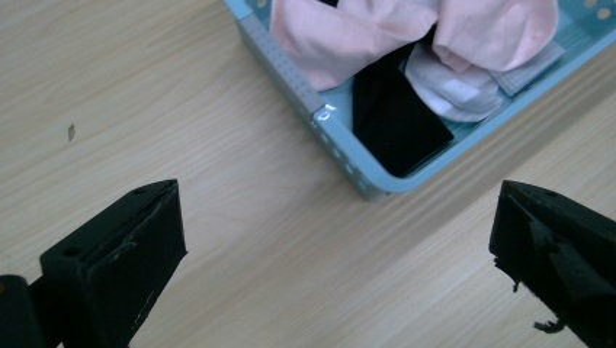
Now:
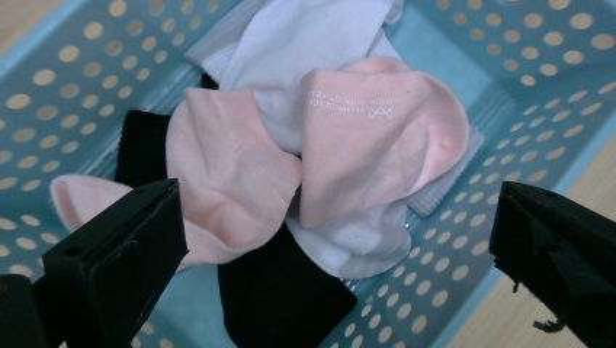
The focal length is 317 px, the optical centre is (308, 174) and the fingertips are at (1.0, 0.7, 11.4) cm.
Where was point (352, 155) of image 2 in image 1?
[478, 3]
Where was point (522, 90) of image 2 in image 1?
[596, 26]
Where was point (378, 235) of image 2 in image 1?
[477, 90]
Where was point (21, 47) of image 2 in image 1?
out of view
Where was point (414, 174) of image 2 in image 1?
[512, 47]
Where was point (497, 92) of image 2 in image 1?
[576, 30]
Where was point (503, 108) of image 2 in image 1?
[579, 41]
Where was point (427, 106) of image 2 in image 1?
out of view
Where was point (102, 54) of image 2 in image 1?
out of view
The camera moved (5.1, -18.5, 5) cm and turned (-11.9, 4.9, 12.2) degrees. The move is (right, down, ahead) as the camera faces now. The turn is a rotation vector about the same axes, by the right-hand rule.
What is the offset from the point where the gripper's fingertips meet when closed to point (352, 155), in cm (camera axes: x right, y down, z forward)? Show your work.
Match in image 1: (478, 3)
Lens distortion: small
Corrected for the turn = (478, 3) rotated by (11.9, -4.9, -12.2) degrees = (417, -120)
Parallax in y = -120 - 155 = -275 px
Pixels from centre = -120 - 174 = -294 px
Depth = (focal length × move down - pixels from centre × move ahead) / parallax = (317 × (-18.5) - (-294) × 5) / (-275) = (-5864.5 - (-1470)) / (-275) = -4394.5 / (-275) = 16.0 cm
Right of the camera = (x - centre x) × depth / focal length = (352 - 308) × 16.0 / 317 = 2.2 cm
Down from the camera = (y - centre y) × depth / focal length = (155 - 174) × 16.0 / 317 = -1.0 cm
From the fingertips = (right, down, depth) - fingertips = (2.2, -1.0, 16.0) - (1.0, 0.7, 11.4) = (1.2, -1.7, 4.6) cm
Between the fingers? no
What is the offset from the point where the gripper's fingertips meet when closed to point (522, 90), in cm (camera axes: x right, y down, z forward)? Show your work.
Match in image 1: (596, 26)
Lens distortion: small
Corrected for the turn = (596, 26) rotated by (11.9, -4.9, -12.2) degrees = (541, -112)
Parallax in y = -112 - 90 = -202 px
Pixels from centre = -112 - 174 = -286 px
Depth = (focal length × move down - pixels from centre × move ahead) / parallax = (317 × (-18.5) - (-286) × 5) / (-202) = (-5864.5 - (-1430)) / (-202) = -4434.5 / (-202) = 22.0 cm
Right of the camera ≈ 15.1 cm
Down from the camera ≈ -5.9 cm
From the fingertips = (right, down, depth) - fingertips = (15.1, -5.9, 22.0) - (1.0, 0.7, 11.4) = (14.1, -6.6, 10.6) cm
Between the fingers? no
